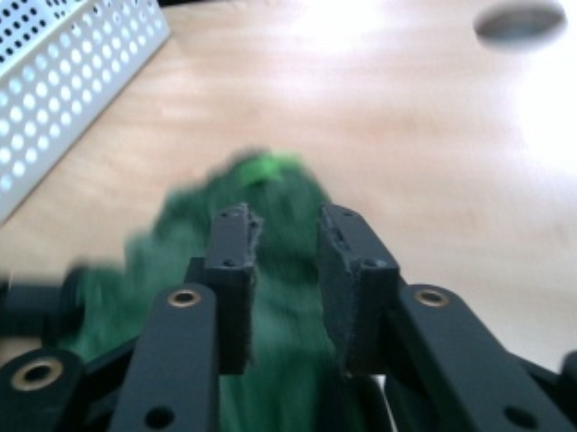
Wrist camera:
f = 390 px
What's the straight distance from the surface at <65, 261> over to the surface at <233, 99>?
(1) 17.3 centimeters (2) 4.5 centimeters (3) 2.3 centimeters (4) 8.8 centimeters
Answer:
1
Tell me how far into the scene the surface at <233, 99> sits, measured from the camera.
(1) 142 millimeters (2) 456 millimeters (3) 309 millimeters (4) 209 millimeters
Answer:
3
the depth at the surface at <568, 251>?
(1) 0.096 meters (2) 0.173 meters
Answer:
2
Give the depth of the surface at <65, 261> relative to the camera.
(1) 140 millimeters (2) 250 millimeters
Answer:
2
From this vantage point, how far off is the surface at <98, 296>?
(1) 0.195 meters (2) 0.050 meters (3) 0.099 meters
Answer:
1
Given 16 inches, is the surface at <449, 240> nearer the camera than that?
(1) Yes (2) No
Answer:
1
